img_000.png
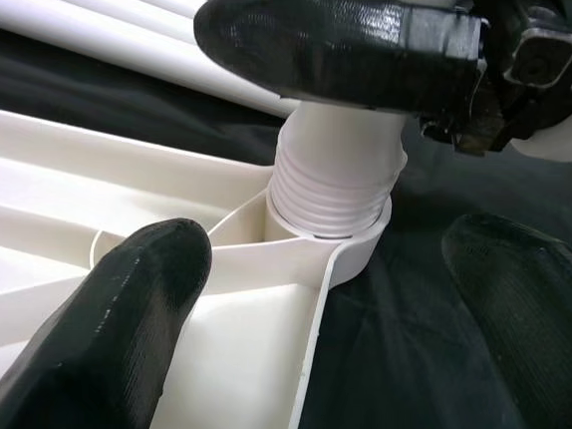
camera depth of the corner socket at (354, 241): 16 centimetres
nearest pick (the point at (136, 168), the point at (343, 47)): the point at (343, 47)
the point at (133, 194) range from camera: 19 centimetres
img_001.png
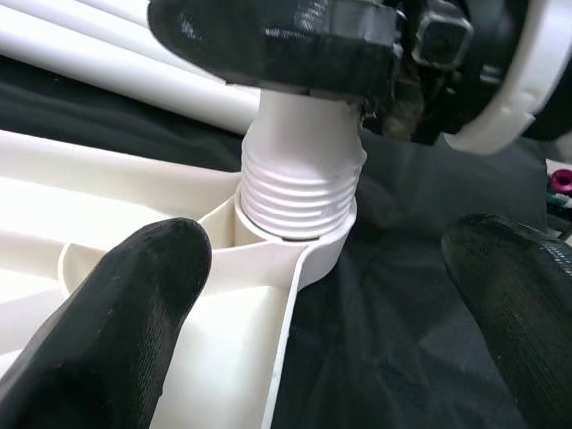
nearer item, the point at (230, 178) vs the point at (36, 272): the point at (36, 272)
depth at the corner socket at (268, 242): 16 centimetres
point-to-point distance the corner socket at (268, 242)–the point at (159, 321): 8 centimetres
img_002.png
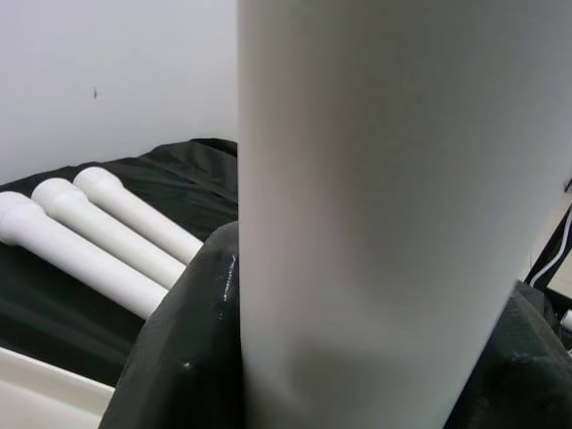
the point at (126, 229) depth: 43 centimetres
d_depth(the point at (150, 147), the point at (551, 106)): 63 centimetres
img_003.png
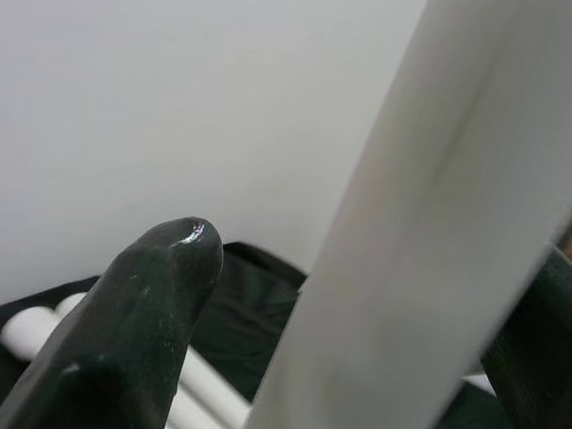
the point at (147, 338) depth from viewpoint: 6 centimetres
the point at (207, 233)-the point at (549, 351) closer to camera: the point at (549, 351)
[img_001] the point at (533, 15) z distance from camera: 9 centimetres
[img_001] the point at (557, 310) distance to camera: 6 centimetres
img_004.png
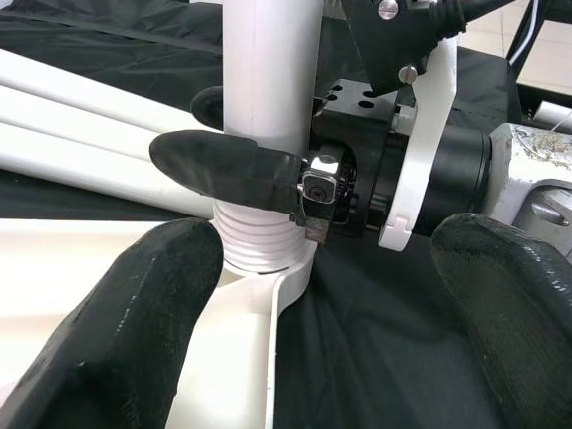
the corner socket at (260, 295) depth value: 20 centimetres
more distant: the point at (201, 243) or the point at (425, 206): the point at (425, 206)
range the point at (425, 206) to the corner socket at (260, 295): 9 centimetres
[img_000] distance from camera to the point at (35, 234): 16 centimetres
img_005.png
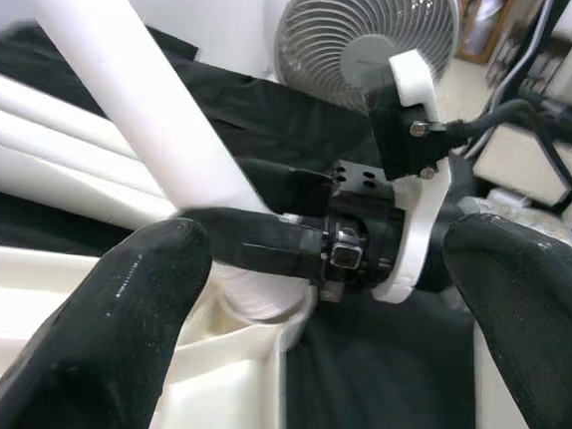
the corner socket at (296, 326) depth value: 22 centimetres
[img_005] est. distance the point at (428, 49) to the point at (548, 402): 48 centimetres
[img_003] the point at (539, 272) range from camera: 7 centimetres
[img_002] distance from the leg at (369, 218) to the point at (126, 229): 42 centimetres
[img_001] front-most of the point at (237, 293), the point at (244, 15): the point at (244, 15)
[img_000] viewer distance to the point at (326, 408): 15 centimetres
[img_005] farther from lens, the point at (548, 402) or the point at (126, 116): the point at (126, 116)
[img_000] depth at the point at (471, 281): 9 centimetres
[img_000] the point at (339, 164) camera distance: 14 centimetres
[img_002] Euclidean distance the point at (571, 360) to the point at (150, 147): 69 centimetres
